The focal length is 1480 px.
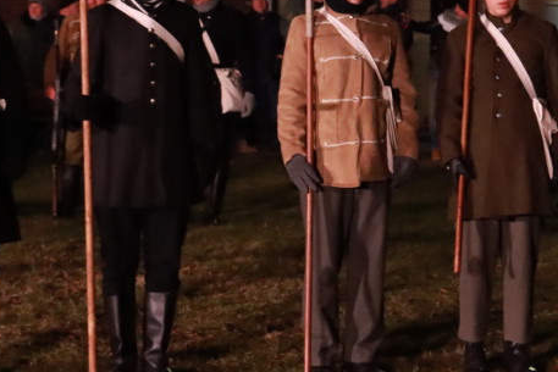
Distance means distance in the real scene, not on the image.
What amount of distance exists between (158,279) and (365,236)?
3.38ft

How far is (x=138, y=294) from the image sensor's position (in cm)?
936

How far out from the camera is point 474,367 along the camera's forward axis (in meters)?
7.40

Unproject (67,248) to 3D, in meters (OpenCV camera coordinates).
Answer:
(-1.56, 0.46, 11.06)

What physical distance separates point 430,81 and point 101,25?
51.0ft

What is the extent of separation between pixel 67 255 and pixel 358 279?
12.9ft

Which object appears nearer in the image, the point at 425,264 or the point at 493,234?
the point at 493,234

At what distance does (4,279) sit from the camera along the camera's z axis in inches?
391

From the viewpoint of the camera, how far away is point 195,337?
330 inches

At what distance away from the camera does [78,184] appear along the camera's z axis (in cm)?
1251

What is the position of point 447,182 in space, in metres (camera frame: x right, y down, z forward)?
(1.69, -0.04, 14.81)

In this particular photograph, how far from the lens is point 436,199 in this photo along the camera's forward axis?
44.9ft

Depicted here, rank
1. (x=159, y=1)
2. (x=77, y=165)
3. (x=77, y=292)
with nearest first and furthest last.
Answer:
(x=159, y=1) < (x=77, y=292) < (x=77, y=165)

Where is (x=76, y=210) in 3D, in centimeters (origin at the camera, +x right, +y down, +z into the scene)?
(-173, 21, 1276)

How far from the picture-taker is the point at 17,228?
723 centimetres

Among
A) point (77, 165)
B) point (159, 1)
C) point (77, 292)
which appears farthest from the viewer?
point (77, 165)

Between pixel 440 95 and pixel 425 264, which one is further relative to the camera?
pixel 425 264

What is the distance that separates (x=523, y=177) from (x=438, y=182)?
7.66 meters

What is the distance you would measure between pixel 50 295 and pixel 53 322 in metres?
0.78

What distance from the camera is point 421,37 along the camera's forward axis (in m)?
25.5

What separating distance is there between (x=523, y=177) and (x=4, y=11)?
16095 mm

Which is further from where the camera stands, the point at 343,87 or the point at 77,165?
the point at 77,165

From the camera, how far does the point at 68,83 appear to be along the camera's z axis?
707 cm
